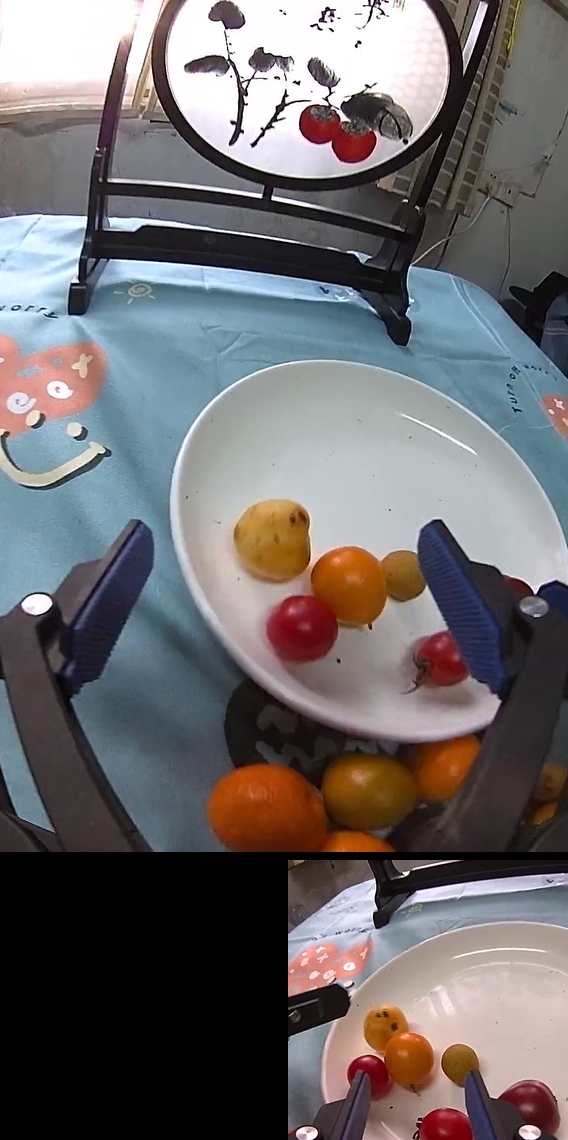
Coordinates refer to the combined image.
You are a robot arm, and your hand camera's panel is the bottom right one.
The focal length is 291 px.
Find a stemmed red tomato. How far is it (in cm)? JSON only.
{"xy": [446, 1132], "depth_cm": 15.1}
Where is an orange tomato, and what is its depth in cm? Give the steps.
Position in the image: (408, 1058)
Opposite edges: (398, 1084), (419, 1034)
Span in the image = √((419 - 398)² + (1084 - 1034)²) = 54 px
Physical span ≈ 3.8 cm
Depth = focal length · physical span / span in the image = 291 · 3.8 / 54 = 20.5 cm
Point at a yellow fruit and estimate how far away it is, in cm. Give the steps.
Position in the image: (384, 1025)
Opposite edges: (366, 1041), (400, 1010)
Span in the image = √((400 - 366)² + (1041 - 1010)²) = 46 px
Physical span ≈ 3.8 cm
Depth = focal length · physical span / span in the image = 291 · 3.8 / 46 = 24.0 cm
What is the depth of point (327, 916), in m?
0.592
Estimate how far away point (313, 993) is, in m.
0.140
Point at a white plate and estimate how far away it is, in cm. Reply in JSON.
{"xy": [565, 961], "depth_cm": 24.3}
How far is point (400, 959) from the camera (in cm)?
29.7
